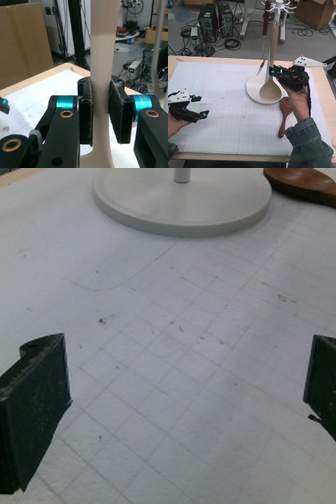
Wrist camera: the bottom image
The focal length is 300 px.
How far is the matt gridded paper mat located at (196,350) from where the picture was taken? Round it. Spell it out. twenty-one centimetres
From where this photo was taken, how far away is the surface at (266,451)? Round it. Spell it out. seventeen centimetres
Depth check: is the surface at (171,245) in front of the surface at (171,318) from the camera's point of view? nope
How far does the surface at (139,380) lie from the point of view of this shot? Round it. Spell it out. nineteen centimetres
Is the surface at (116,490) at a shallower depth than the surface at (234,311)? yep
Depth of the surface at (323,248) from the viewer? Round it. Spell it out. thirty centimetres
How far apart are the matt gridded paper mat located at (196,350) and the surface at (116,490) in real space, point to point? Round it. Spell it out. ten centimetres
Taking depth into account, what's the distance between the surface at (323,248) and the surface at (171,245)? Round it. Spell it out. fifteen centimetres
